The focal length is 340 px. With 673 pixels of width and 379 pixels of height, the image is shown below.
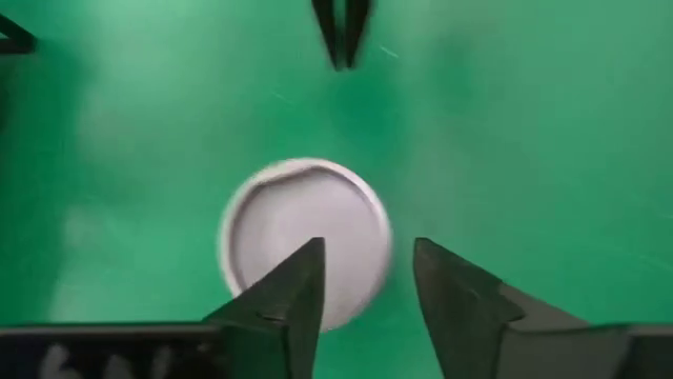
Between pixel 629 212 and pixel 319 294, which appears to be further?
pixel 629 212

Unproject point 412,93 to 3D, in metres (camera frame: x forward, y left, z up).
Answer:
(0.189, -0.041, 0.055)

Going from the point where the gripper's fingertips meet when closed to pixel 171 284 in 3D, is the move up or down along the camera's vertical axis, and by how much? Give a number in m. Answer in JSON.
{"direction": "down", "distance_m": 0.029}

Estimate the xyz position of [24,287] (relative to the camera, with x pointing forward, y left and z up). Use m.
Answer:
(0.185, 0.173, -0.052)

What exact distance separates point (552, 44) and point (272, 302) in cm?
20.7

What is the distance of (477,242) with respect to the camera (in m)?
0.169

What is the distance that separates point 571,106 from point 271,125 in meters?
0.162

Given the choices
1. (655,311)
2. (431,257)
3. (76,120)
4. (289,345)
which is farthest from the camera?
(76,120)

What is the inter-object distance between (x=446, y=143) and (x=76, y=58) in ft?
0.771

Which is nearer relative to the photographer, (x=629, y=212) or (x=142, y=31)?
(x=629, y=212)

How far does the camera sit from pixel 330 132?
0.617 feet

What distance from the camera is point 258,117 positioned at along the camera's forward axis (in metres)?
0.193

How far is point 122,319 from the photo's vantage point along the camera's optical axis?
0.579 feet

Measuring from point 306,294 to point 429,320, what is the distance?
38 mm

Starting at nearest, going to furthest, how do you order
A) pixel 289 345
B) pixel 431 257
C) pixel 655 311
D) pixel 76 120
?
1. pixel 289 345
2. pixel 431 257
3. pixel 655 311
4. pixel 76 120

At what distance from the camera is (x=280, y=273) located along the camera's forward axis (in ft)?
0.258

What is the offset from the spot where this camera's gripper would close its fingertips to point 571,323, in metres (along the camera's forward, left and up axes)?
(-0.054, -0.028, -0.003)

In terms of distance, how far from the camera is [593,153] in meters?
0.173

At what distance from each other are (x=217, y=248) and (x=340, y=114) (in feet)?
0.323

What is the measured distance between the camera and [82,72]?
212 millimetres

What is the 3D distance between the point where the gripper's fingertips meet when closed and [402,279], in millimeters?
67

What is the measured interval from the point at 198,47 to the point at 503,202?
0.645 ft

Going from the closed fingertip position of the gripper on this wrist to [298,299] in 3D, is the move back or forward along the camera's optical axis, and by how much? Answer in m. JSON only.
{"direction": "back", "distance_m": 0.042}

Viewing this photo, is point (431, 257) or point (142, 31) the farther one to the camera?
point (142, 31)

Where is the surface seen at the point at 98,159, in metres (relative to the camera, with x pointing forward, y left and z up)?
(0.197, 0.141, 0.019)

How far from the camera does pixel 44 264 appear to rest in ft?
0.612

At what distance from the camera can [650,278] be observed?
159 millimetres
